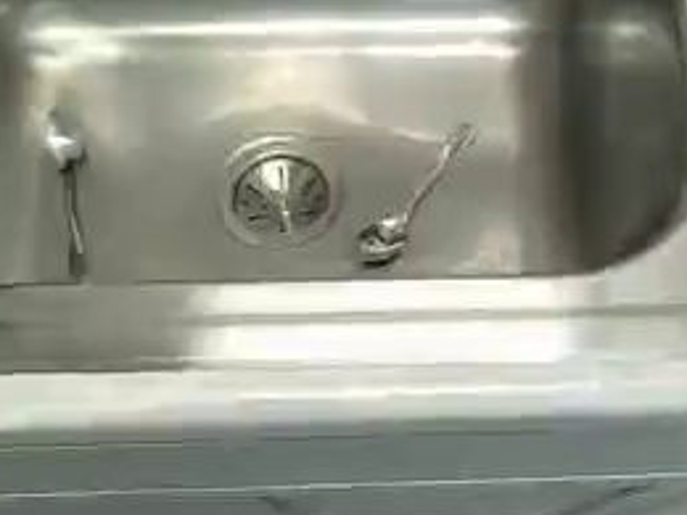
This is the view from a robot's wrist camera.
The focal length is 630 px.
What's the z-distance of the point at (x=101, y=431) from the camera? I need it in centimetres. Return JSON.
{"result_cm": 29.7}

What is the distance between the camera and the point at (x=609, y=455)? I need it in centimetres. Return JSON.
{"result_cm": 35.4}

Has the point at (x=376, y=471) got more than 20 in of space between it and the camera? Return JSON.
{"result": false}

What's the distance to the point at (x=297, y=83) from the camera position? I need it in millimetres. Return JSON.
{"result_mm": 644}

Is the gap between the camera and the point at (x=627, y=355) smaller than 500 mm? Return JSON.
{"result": true}

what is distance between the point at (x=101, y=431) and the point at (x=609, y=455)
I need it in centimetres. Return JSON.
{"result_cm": 28.1}

